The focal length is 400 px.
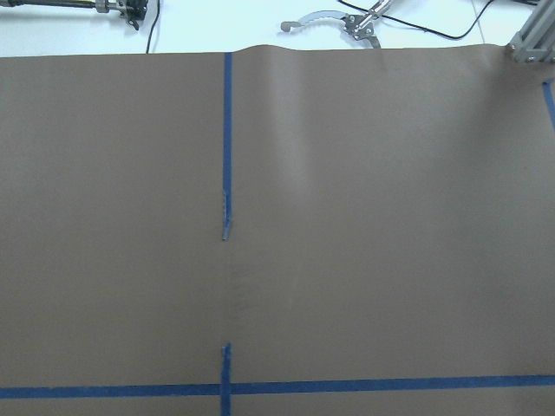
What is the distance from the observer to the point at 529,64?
1.687ft

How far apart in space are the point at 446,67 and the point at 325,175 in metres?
0.221

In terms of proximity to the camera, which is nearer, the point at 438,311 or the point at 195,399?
the point at 195,399

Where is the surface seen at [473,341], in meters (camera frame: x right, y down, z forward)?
(0.191, 0.128, 0.393)

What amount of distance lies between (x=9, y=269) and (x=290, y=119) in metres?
0.349

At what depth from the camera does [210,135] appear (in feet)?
1.574

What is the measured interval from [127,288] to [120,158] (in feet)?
0.505

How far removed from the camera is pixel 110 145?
47.6 cm

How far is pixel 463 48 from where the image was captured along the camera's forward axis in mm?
524

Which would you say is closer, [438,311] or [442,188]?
[438,311]

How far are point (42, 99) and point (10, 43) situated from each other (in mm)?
246

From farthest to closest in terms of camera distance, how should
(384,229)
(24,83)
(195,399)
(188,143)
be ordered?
1. (24,83)
2. (188,143)
3. (384,229)
4. (195,399)

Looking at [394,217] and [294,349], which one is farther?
[394,217]

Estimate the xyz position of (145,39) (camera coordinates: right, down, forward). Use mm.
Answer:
(-215, -278, 655)

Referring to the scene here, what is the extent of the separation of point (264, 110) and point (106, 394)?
1.143 feet

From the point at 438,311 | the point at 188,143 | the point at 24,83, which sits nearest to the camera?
the point at 438,311

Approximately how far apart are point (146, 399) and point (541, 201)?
46.0 centimetres

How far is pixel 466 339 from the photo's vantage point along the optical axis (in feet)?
1.293

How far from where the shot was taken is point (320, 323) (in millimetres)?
401

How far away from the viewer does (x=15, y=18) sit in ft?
2.197

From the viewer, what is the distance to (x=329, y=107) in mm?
493

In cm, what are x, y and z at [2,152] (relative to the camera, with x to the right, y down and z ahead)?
(-32.5, -6.8, 47.3)

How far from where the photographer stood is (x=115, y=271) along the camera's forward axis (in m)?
0.421
